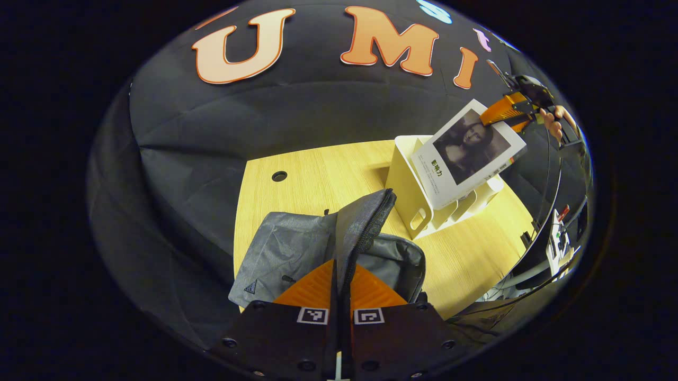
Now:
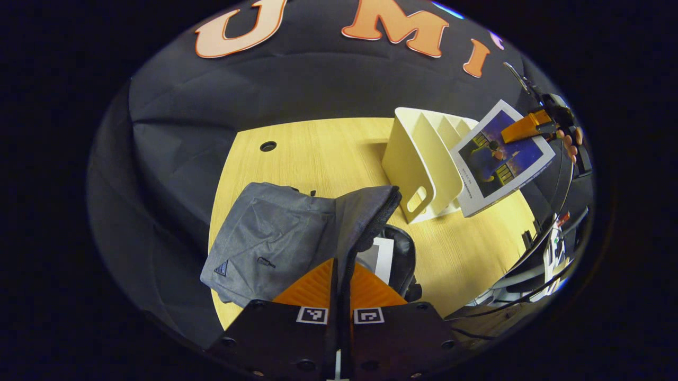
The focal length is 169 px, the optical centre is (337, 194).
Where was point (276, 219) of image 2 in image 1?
[295, 242]
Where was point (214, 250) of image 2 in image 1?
[242, 273]
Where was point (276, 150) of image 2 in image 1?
[287, 180]
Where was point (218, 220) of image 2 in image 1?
[242, 247]
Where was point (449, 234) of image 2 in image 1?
[449, 244]
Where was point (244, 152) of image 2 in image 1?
[257, 181]
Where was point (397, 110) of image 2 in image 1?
[396, 139]
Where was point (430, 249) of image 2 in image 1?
[433, 259]
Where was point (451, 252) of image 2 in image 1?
[452, 260]
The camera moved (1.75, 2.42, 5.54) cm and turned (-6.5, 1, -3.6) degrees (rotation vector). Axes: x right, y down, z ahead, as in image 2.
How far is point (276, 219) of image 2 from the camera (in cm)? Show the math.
In image 1: (295, 242)
Lens distortion: too large to triangulate
Depth: about 32.0 cm
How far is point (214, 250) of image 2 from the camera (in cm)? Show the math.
In image 1: (242, 273)
Lens distortion: too large to triangulate
Depth: about 24.7 cm
